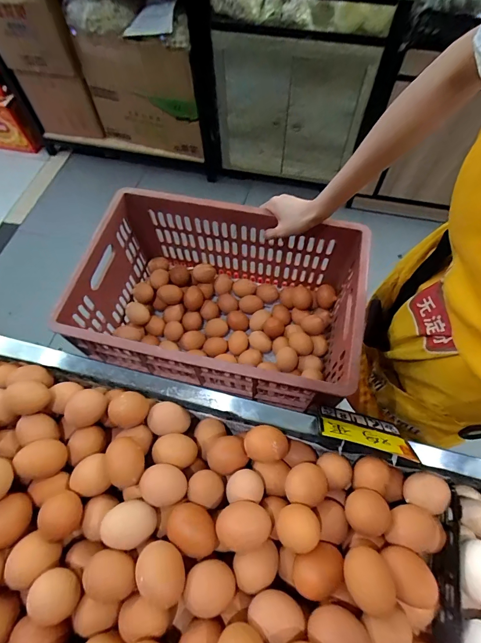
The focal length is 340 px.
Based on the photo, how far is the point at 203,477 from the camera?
38.1cm

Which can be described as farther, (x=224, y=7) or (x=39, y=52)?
(x=39, y=52)

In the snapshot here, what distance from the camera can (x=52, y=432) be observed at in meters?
0.418

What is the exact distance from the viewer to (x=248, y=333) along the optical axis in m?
0.752

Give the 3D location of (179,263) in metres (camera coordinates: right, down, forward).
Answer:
(-0.143, -0.135, 0.788)

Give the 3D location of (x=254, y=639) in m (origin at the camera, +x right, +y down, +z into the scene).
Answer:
(0.012, 0.267, 0.283)

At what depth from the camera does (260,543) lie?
0.336 metres

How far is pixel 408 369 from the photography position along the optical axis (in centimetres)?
49.1

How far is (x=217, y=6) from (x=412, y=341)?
123.3 centimetres

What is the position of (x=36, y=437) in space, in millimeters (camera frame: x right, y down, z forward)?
(-249, 141, 412)

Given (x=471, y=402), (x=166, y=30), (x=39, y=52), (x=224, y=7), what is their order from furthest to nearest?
1. (x=39, y=52)
2. (x=166, y=30)
3. (x=224, y=7)
4. (x=471, y=402)

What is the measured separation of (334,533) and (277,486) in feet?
0.245

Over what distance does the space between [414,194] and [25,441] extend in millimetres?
1549

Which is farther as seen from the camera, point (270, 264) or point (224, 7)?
point (224, 7)

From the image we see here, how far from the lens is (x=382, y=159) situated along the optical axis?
455 mm

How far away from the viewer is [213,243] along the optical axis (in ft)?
2.300

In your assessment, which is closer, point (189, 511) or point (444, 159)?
point (189, 511)

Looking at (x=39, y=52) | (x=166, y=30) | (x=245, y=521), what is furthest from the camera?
(x=39, y=52)

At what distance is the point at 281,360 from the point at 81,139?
1.804m

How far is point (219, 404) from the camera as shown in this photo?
0.491 meters

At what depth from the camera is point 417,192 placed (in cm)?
139.2

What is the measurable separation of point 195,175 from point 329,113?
0.691 meters

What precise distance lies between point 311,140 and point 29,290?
144.6cm
